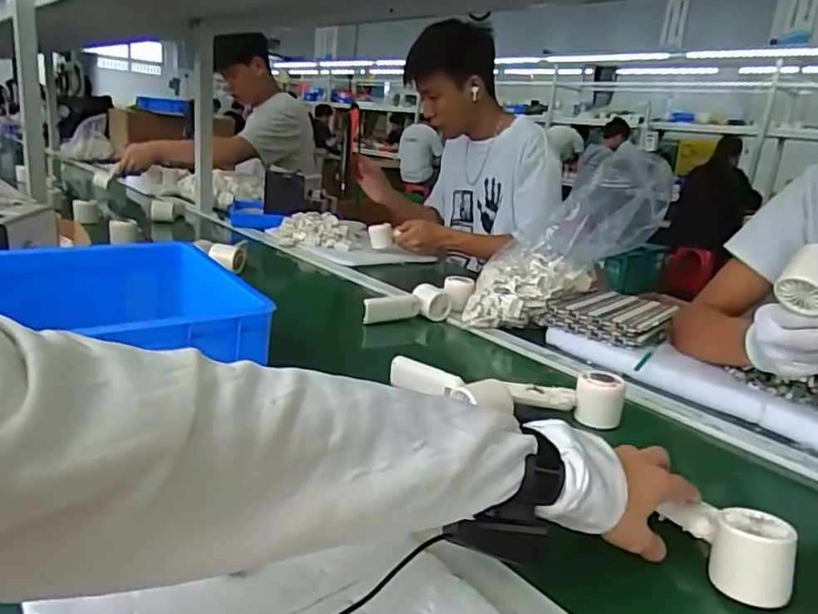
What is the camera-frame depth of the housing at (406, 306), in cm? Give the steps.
Edge pixels: (364, 305), (451, 301)
True span parallel to the image plane ≈ 15.1 cm
Apparent span = √((451 - 364)² + (305 - 301)²) = 87 px
Focal length ≈ 600 px
Depth = focal length × true span / apparent span = 600 × 15.1 / 87 = 104.1 cm
